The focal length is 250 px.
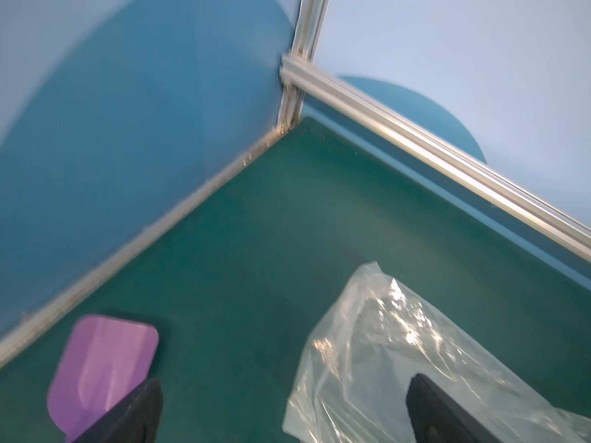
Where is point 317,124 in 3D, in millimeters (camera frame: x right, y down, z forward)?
(42, -177, 508)

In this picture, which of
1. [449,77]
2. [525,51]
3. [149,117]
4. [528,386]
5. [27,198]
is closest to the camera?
[27,198]

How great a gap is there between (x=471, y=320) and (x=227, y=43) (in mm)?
466

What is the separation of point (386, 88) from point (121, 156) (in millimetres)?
397

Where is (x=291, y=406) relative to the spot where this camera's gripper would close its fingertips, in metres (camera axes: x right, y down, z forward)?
(0.000, 0.112, 0.140)

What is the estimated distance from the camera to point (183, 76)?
0.288 meters

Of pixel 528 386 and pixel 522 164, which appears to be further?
pixel 522 164

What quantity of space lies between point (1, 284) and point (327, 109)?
0.489m

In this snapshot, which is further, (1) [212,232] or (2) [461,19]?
(2) [461,19]

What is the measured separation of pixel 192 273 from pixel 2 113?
0.191 metres

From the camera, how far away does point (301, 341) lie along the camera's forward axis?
268 mm

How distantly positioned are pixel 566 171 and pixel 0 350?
69.4cm

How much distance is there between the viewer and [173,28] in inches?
9.99

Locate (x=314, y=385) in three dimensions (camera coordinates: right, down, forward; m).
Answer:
(0.020, 0.159, 0.247)

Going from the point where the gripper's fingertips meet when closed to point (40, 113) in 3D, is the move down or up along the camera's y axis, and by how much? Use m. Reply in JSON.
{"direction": "up", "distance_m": 0.137}

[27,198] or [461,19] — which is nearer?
[27,198]

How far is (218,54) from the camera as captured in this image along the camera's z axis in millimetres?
316

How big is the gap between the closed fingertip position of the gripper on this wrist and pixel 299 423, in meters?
0.183

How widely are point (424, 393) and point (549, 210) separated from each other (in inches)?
17.09

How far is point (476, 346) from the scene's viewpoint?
32.1 cm

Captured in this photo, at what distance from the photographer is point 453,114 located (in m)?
0.405

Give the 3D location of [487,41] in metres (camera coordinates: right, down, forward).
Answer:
(0.242, -0.212, 0.344)

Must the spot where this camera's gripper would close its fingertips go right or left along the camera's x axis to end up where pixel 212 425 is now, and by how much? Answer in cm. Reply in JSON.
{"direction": "left", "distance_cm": 7.1}

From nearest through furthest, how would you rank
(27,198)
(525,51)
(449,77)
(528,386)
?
(27,198), (528,386), (525,51), (449,77)

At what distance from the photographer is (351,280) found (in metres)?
0.327

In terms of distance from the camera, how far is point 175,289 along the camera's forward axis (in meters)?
0.265

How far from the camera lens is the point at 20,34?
0.167 meters
